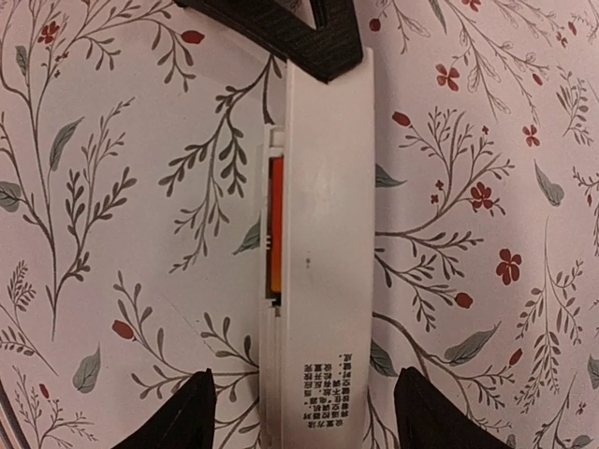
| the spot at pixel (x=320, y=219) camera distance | 9.6cm |
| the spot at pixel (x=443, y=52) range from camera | 12.9cm |
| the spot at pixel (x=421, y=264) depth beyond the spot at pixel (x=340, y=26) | 4.2cm |
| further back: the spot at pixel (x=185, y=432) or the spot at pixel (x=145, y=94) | the spot at pixel (x=145, y=94) |
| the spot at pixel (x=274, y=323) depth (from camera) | 10.0cm |
